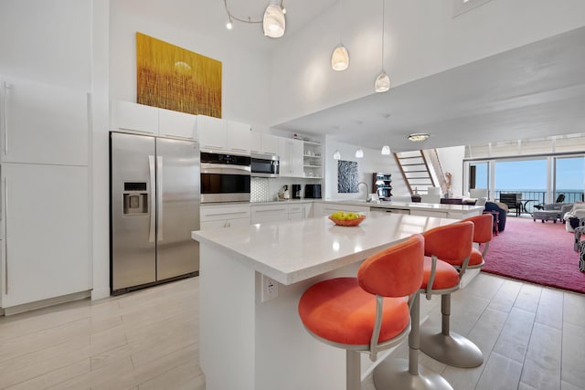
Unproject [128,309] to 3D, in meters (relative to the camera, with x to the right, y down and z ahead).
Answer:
(-1.65, 1.15, 2.33)

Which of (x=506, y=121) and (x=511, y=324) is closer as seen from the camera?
(x=511, y=324)

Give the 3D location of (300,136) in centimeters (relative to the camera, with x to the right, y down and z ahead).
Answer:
(17, -131, 517)

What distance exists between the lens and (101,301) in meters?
2.48

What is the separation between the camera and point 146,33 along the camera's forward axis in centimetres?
338

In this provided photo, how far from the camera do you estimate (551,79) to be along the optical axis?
254 cm

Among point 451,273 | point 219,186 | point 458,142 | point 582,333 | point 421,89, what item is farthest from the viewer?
point 458,142

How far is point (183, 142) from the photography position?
3.06 m

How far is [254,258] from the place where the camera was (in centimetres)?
93

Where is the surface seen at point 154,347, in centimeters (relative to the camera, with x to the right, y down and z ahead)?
(-105, 116, 176)

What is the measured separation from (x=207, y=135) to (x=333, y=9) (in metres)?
2.60

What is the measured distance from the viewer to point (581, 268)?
10.9ft

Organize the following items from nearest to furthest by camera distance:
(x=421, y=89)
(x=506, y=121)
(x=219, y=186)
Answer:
(x=421, y=89) < (x=219, y=186) < (x=506, y=121)

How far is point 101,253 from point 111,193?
0.67 m

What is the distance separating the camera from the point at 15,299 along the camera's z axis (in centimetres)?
216

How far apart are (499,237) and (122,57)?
8236mm

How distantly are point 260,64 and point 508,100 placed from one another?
162 inches

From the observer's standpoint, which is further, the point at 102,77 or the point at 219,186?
the point at 219,186

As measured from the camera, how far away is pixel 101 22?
102 inches

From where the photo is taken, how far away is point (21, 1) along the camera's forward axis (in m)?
2.40

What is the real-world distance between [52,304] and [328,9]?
5.04 metres

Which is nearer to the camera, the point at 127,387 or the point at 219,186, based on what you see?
the point at 127,387

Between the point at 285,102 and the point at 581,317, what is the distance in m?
4.61
